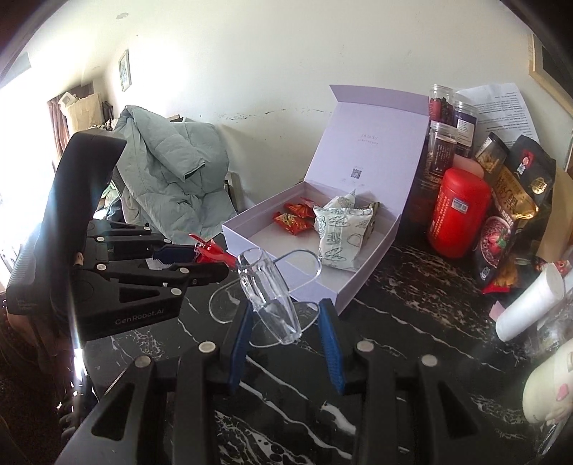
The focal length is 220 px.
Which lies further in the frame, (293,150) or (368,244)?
(293,150)

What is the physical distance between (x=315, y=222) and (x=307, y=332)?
20.4 centimetres

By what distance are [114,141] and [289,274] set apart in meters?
0.243

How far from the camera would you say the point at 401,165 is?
35.1 centimetres

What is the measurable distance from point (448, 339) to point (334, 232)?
23.1 cm

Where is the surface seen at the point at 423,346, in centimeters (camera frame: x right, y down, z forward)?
(18.0, 12.8, 22.4)

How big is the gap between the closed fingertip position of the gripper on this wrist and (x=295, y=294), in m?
0.169

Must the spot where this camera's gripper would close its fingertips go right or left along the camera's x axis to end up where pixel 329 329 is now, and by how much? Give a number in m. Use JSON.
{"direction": "right", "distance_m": 0.019}

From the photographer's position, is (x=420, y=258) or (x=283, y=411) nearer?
(x=283, y=411)

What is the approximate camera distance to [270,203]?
419 mm

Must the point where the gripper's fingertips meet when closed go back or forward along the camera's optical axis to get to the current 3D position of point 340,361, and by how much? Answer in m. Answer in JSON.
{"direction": "back", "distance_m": 0.056}

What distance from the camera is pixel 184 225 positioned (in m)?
0.755

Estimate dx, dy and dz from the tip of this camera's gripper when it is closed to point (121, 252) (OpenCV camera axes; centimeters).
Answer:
(-13.5, -3.2, 1.6)

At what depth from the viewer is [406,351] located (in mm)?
223

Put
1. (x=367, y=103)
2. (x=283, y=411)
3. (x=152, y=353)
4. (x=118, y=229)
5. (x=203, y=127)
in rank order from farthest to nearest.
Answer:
(x=203, y=127)
(x=367, y=103)
(x=152, y=353)
(x=283, y=411)
(x=118, y=229)

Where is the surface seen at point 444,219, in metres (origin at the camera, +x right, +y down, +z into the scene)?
(0.283, -0.051, 0.312)

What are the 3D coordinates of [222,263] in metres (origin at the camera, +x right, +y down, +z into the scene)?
(-0.053, 0.014, 0.185)

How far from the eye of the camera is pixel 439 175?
32.8 centimetres

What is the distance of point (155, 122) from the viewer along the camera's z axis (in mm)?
658

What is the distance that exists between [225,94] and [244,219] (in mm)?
695

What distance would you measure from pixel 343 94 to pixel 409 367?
525 mm

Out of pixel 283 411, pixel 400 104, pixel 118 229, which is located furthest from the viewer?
pixel 400 104

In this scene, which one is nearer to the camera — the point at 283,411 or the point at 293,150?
the point at 283,411

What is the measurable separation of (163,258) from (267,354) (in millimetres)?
162

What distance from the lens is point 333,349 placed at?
0.265 ft

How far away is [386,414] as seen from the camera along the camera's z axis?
44mm

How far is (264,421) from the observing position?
0.177 metres
